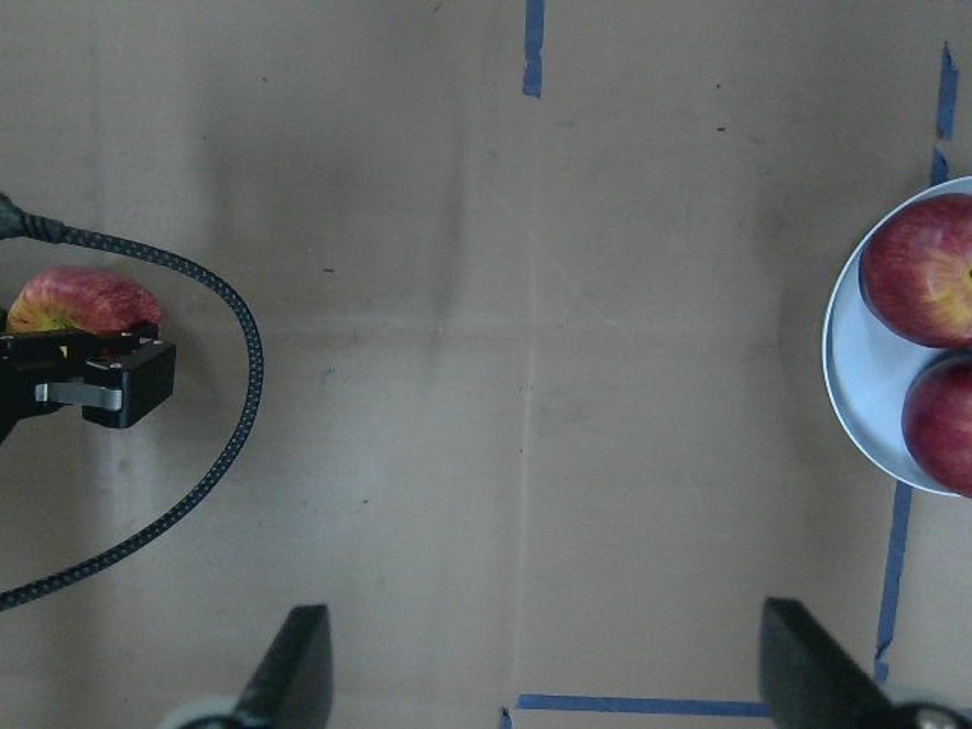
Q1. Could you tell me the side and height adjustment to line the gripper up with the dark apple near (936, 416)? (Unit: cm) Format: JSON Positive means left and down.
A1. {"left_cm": -22.7, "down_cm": -0.8}

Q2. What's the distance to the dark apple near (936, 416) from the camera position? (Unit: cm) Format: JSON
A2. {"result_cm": 37.9}

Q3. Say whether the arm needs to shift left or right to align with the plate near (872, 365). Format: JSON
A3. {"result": "right"}

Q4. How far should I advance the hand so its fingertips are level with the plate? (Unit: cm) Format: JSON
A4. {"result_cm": 25.9}

